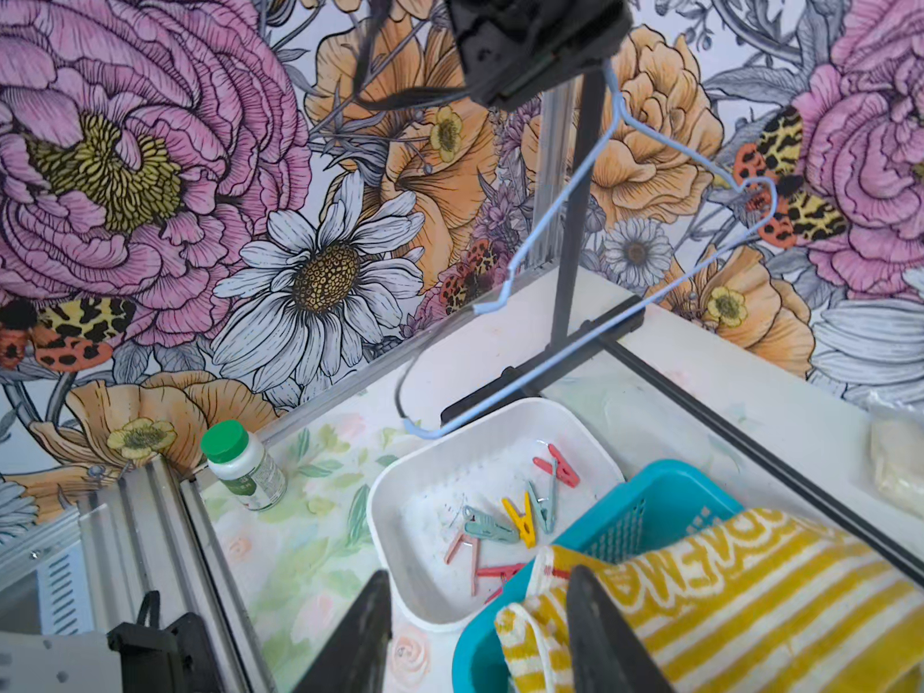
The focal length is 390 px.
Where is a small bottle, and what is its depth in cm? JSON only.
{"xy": [243, 465], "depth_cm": 39.0}
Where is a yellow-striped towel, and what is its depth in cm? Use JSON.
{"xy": [767, 604], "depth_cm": 27.0}
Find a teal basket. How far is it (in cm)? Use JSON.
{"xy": [671, 501], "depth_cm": 35.9}
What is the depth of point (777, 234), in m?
0.516
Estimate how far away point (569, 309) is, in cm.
50.0
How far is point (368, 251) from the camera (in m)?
0.551
